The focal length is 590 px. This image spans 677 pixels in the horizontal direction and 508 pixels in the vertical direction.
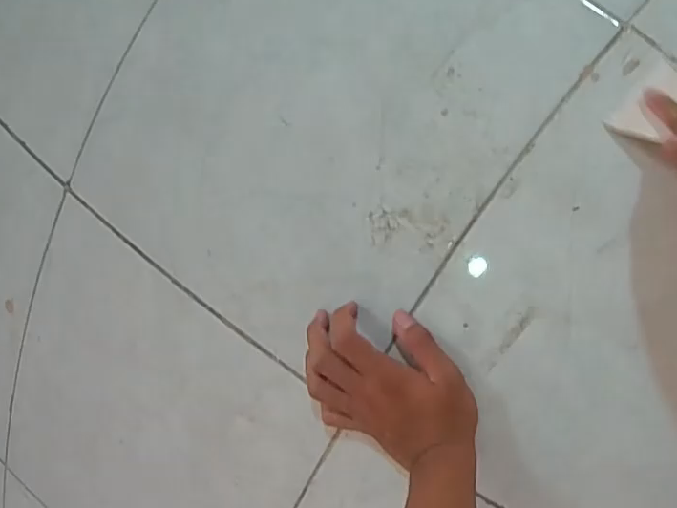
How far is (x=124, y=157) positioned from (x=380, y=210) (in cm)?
29.4

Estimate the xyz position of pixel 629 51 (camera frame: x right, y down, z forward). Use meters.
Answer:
(0.212, -0.171, 0.410)

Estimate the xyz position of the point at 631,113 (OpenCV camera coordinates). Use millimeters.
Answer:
(215, -116, 407)

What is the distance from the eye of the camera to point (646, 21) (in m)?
0.402

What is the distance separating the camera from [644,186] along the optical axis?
1.361 ft

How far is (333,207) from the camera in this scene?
1.658 feet

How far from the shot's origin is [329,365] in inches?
18.68

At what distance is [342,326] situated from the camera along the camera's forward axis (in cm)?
47.3

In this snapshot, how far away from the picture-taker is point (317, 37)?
0.492 metres

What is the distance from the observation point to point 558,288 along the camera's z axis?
17.62 inches

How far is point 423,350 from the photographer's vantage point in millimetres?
463

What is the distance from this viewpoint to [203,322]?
57.1 cm

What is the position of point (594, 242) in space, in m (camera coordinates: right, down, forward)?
(0.199, -0.012, 0.432)
